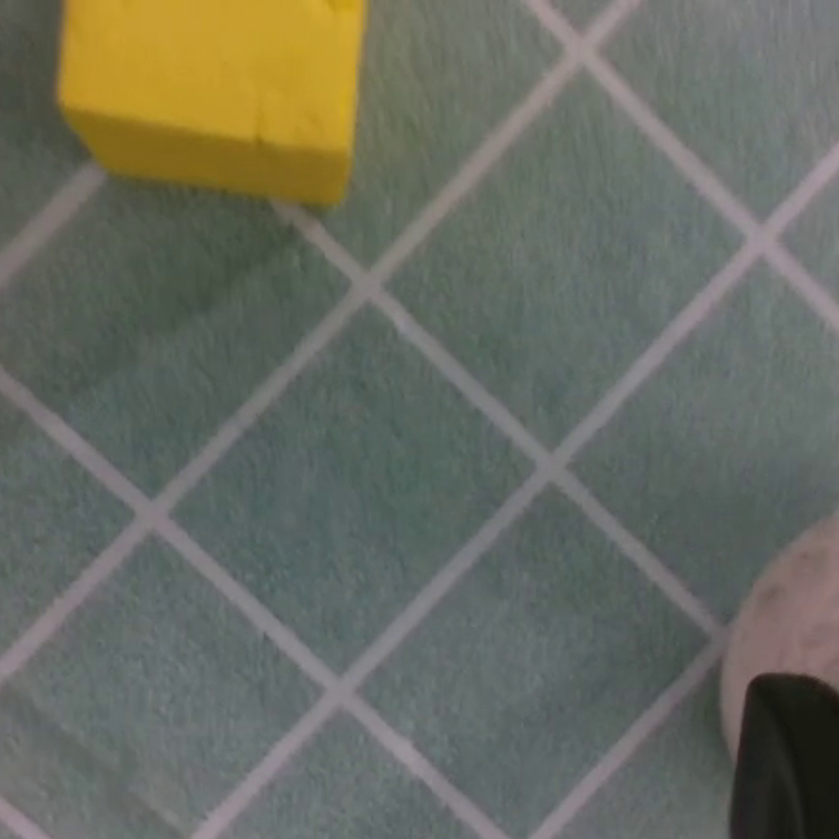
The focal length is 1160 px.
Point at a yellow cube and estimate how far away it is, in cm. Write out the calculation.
Location: (224, 94)
Endpoints: (60, 102), (354, 102)
Span in the image = 354 − 60 = 294 px
Physical span ≈ 3.7 cm
Distance = focal length × physical span / span in the image = 1160 × 3.7 / 294 = 14.6 cm
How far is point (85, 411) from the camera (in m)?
0.18
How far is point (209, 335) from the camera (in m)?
0.19
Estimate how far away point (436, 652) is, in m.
0.19
